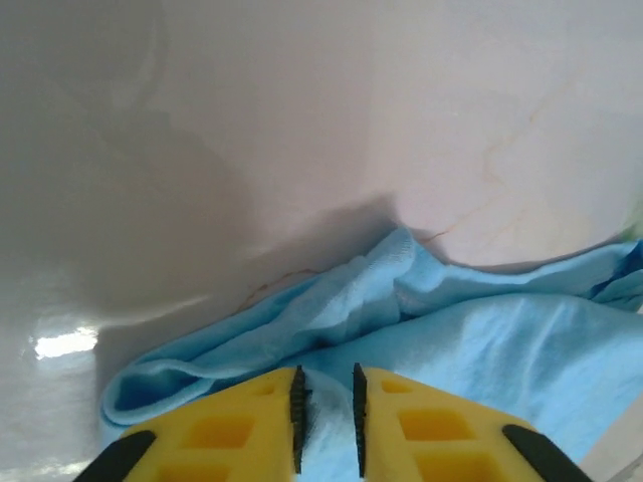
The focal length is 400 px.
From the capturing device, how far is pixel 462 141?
12.3 centimetres

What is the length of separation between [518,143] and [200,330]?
0.120 metres

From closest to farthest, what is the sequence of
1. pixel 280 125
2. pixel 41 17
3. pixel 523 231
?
pixel 41 17, pixel 280 125, pixel 523 231

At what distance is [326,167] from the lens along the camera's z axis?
10.2 cm

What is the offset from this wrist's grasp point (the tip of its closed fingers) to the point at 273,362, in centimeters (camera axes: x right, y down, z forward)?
(-1.4, -0.3, 1.1)

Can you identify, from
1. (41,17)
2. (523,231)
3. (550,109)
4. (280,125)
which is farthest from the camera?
(523,231)

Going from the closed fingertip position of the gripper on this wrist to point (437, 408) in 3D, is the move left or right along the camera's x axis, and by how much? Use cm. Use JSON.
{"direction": "right", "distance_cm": 1.9}

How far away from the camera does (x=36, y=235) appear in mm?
75

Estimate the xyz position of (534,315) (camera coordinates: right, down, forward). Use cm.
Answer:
(9.5, 3.4, 17.4)

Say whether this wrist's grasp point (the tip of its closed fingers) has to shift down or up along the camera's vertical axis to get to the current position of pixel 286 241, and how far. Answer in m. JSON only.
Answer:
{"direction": "up", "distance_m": 0.035}

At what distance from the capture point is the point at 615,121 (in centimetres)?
16.2

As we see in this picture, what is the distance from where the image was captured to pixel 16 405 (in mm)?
87

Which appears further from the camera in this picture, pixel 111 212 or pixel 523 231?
pixel 523 231

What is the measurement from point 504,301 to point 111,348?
14.4cm

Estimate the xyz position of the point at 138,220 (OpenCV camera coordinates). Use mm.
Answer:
(-39, -4, 84)

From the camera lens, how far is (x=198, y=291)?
3.88 inches

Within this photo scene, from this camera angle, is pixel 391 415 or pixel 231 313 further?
pixel 231 313

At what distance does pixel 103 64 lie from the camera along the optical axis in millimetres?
69

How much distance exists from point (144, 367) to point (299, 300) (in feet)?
0.135

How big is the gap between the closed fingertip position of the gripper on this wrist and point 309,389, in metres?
0.006

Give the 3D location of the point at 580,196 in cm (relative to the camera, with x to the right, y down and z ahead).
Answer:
(11.5, -2.0, 17.4)

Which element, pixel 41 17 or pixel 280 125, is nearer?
pixel 41 17

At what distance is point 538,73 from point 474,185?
0.040m

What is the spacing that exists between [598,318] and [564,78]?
124 millimetres

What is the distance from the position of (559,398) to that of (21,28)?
0.805ft

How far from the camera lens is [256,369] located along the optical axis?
0.334ft

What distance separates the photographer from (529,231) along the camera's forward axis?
166 mm
